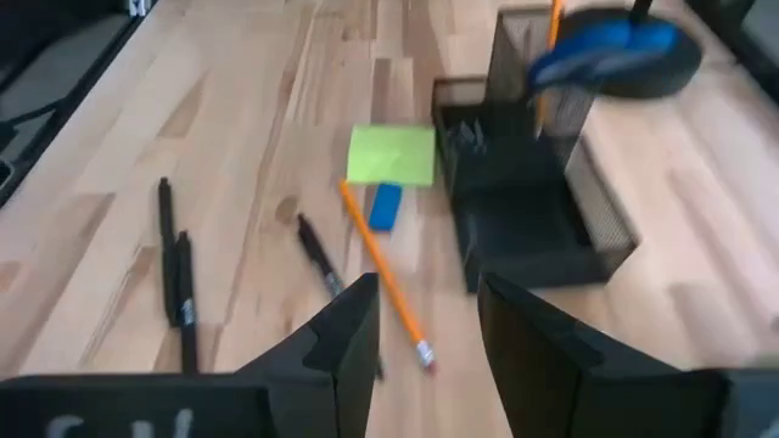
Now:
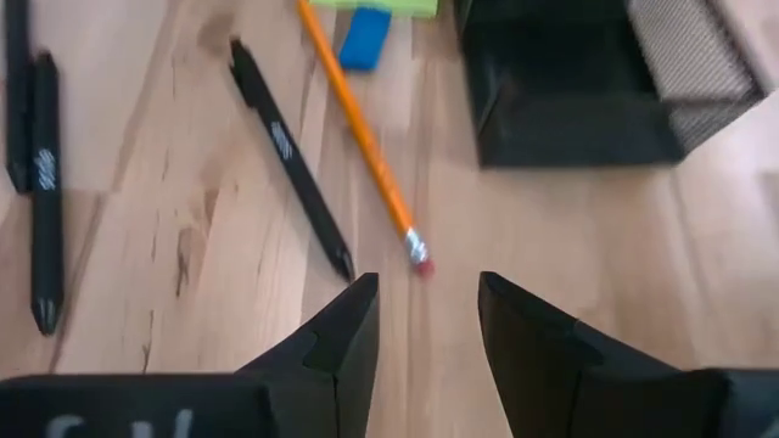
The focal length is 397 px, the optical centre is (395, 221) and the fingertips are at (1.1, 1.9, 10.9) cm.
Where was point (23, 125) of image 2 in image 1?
[174, 284]
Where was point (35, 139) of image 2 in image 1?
[180, 292]
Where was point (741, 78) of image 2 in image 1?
[624, 234]
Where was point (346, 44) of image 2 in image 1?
[373, 211]
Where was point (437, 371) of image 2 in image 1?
[444, 434]
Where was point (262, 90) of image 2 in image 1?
[319, 250]
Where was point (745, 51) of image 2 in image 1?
[623, 217]
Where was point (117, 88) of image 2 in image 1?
[226, 252]
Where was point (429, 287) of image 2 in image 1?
[436, 383]
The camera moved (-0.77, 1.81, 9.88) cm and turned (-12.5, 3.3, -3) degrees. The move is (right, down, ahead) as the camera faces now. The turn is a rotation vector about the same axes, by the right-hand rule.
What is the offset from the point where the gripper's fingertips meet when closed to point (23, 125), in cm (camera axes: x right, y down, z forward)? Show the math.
Same point in image 1: (174, 284)
Lens distortion: small
With the camera's turn undone = (174, 284) rotated by (12.5, -3.3, 3) degrees = (144, 185)
Shift in x = 144 - 23 = 121 px
Pixels from centre = 144 - 395 = -251 px
Depth = (focal length * move right - pixels from centre * move ahead) / shift = (397 * (-0.77) - (-251) * 9.88) / 121 = (-305.69 - (-2479.88)) / 121 = 2174.19 / 121 = 18.0 cm
Right of the camera ~ -17.1 cm
Down from the camera ~ -4.3 cm
Offset = (right, down, depth) - fingertips = (-17.1, -4.3, 18.0) - (1.1, 1.9, 10.9) = (-18.2, -6.2, 7.1) cm
If I closed now, would that point be between the fingertips? no
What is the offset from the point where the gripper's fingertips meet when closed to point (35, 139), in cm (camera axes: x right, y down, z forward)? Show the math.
Same point in image 1: (180, 292)
Lens distortion: small
With the camera's turn undone = (180, 292) rotated by (12.5, -3.3, 3) degrees = (151, 193)
Shift in x = 151 - 35 = 116 px
Pixels from centre = 151 - 395 = -244 px
Depth = (focal length * move right - pixels from centre * move ahead) / shift = (397 * (-0.77) - (-244) * 9.88) / 116 = (-305.69 - (-2410.72)) / 116 = 2105.03 / 116 = 18.1 cm
Right of the camera ~ -16.6 cm
Down from the camera ~ -3.8 cm
Offset = (right, down, depth) - fingertips = (-16.6, -3.8, 18.1) - (1.1, 1.9, 10.9) = (-17.7, -5.7, 7.2) cm
If I closed now, would that point be between the fingertips? no
